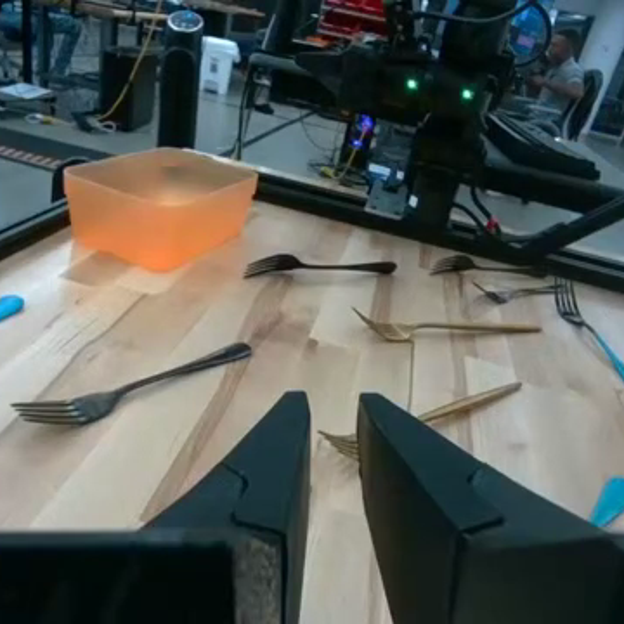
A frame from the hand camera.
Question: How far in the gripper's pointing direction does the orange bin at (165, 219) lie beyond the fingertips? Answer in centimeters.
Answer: 41 cm

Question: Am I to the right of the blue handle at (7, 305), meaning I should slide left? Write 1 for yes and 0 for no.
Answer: 1

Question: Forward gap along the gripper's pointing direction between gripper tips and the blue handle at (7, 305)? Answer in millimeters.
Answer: 292 mm

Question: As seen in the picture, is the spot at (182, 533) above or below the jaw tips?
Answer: below

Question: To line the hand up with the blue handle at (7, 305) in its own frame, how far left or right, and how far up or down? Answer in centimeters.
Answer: left 21 cm, then down 8 cm

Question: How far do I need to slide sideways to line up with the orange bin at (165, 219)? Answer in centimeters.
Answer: left 12 cm

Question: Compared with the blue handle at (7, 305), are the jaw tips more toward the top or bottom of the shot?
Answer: bottom

